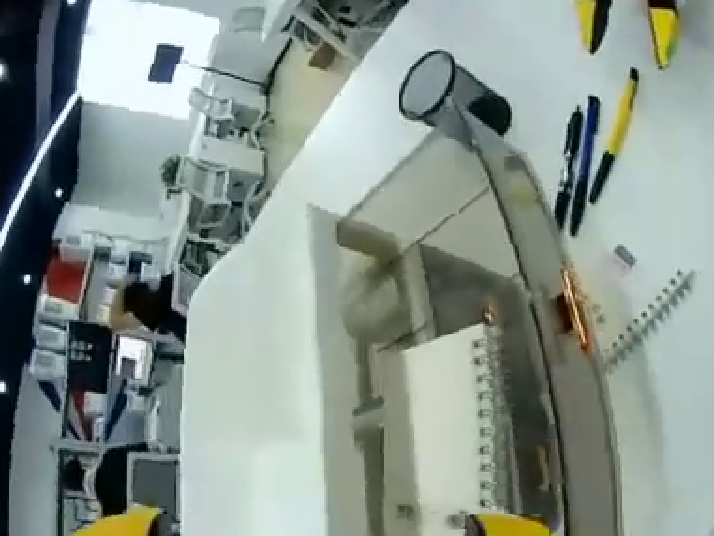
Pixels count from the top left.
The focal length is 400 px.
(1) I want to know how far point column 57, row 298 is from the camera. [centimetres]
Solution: 412.7 centimetres
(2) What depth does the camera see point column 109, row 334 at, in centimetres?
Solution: 237.2 centimetres
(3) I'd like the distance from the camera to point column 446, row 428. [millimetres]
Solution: 187 millimetres
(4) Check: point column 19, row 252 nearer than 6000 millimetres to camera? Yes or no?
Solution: yes
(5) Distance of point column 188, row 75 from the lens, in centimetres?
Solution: 429.4 centimetres
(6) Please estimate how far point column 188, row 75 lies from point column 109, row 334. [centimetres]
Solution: 354.0 centimetres
